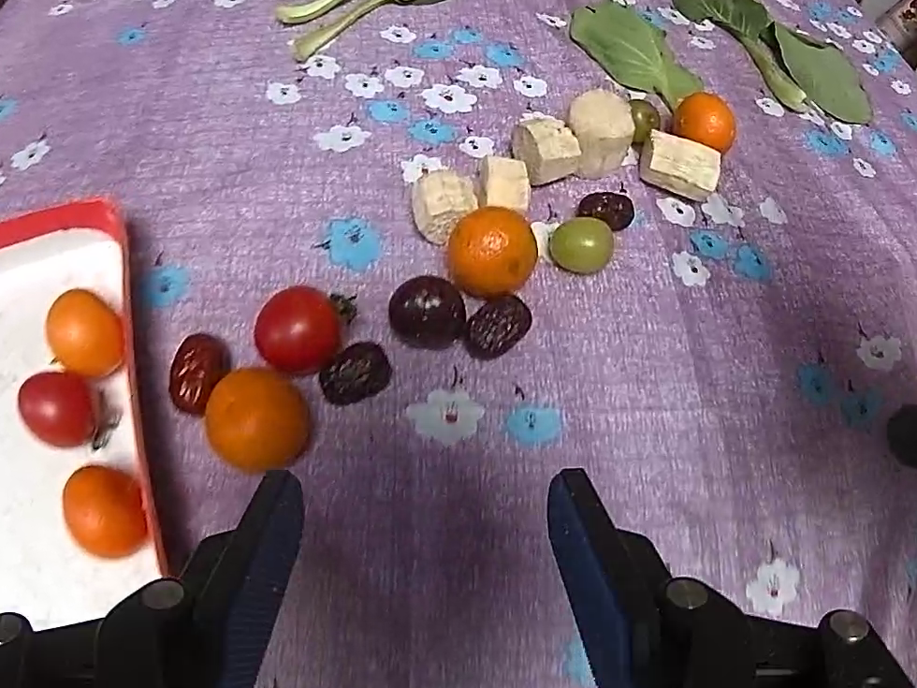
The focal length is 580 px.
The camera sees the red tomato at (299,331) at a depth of 19.9 centimeters.
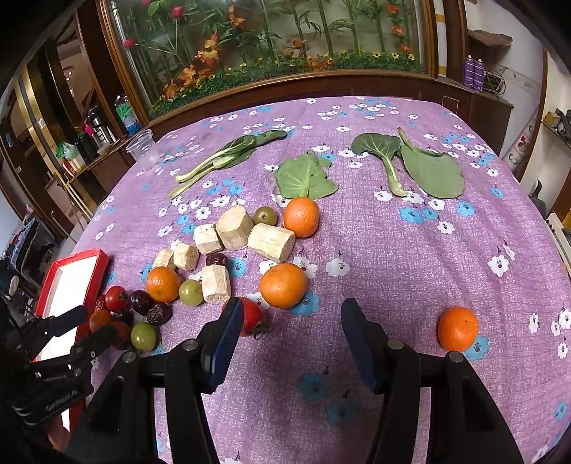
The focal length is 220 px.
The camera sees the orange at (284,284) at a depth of 15.4 centimeters.
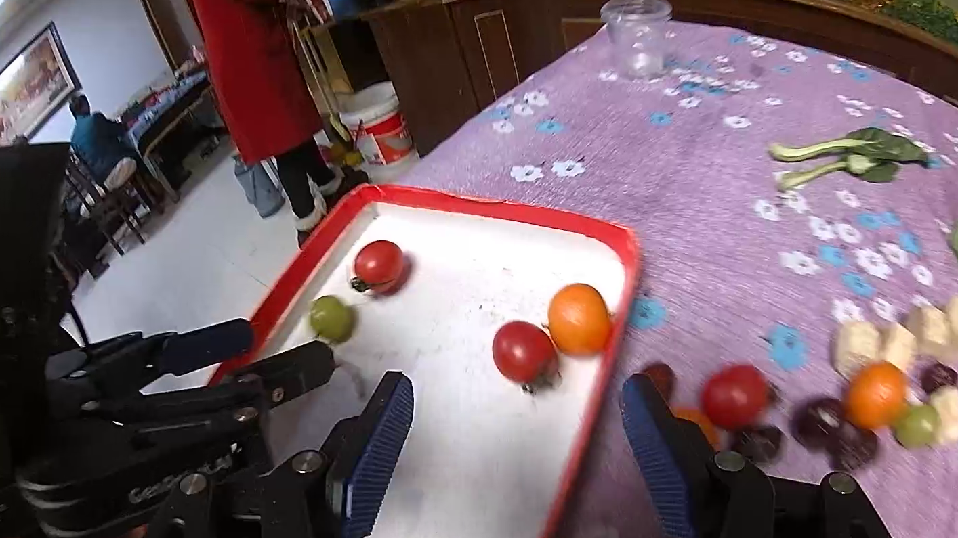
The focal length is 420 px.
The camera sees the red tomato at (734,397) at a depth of 15.8 centimeters.
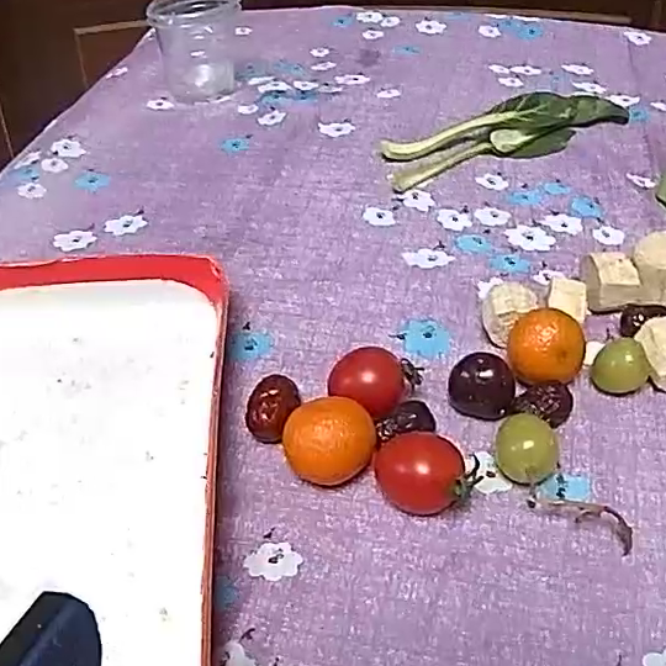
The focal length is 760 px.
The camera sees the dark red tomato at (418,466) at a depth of 28.0 centimeters.
